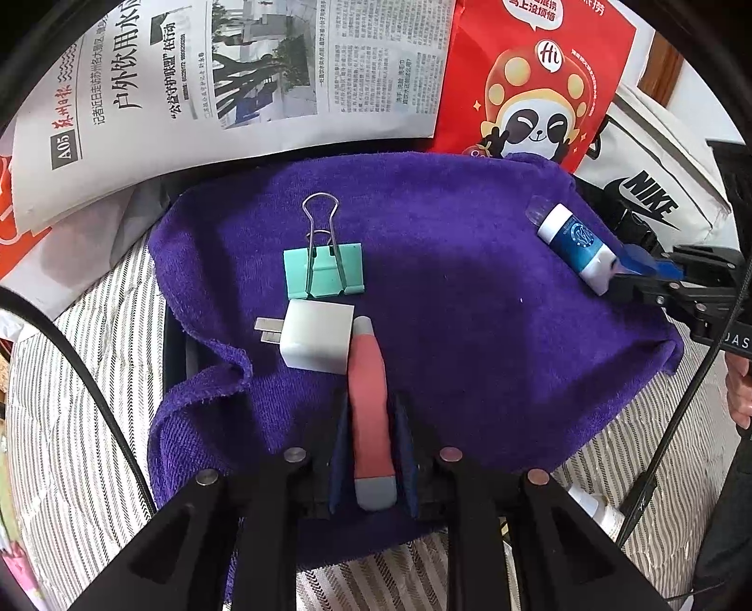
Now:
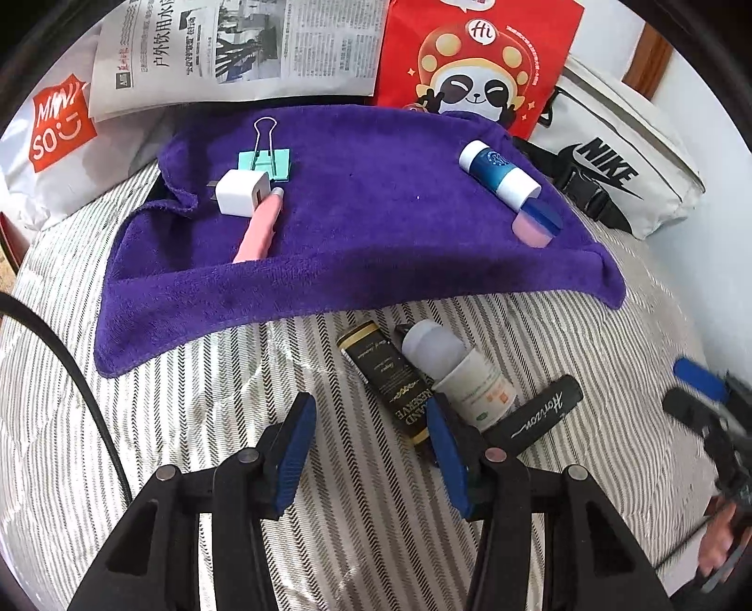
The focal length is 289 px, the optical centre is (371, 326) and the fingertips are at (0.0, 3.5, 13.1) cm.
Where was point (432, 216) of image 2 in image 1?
[538, 329]
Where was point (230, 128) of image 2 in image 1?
[247, 195]
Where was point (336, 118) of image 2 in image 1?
[395, 173]
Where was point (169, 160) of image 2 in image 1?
[175, 275]
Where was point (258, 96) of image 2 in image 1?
[286, 145]
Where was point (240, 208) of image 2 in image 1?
[321, 363]
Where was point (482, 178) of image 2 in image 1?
[566, 255]
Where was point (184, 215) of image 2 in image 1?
[237, 394]
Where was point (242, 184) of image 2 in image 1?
[324, 330]
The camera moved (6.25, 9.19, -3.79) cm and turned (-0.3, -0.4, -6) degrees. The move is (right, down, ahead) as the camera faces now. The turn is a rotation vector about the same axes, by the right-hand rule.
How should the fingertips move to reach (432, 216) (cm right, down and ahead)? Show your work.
Match in image 1: (538, 329)
Lens distortion: too large to triangulate
Depth ≈ 19.7 cm
Right of the camera ≈ 4.5 cm
Down from the camera ≈ -8.1 cm
Offset = (right, down, depth) - fingertips = (4.5, -8.1, 19.7) - (0.0, 3.5, 13.1) = (4.5, -11.6, 6.6) cm
If I closed now, would that point be between the fingertips? no
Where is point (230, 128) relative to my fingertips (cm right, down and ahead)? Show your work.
Match in image 1: (247, 195)
Lens distortion: too large to triangulate
Depth ≈ 19.6 cm
Right of the camera ≈ -13.0 cm
Down from the camera ≈ -18.3 cm
Offset = (right, down, depth) - fingertips = (-13.0, -18.3, 19.6) - (0.0, 3.5, 13.1) = (-13.0, -21.8, 6.5) cm
If I closed now, would that point be between the fingertips? no
